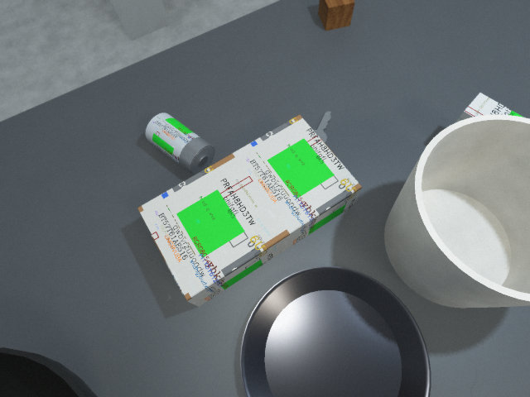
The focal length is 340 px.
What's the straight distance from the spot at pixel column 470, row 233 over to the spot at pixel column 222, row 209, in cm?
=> 21.5
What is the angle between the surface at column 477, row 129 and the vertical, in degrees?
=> 3
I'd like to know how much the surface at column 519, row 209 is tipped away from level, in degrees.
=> 85
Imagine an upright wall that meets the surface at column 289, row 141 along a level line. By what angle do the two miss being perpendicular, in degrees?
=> 0
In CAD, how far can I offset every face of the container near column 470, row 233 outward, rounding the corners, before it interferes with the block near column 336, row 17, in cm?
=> 21.4
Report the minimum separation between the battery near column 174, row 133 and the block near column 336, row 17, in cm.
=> 20.4
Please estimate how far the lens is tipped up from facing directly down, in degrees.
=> 23
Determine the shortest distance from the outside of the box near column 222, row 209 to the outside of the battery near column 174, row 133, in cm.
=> 1.9
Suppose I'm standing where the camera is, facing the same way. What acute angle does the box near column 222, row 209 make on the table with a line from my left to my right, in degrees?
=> 33
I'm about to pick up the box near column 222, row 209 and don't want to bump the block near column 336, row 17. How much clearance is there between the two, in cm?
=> 15.4
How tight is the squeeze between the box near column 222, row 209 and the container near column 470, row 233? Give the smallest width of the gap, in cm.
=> 2.8
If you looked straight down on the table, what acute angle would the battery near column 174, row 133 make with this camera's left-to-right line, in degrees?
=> 39
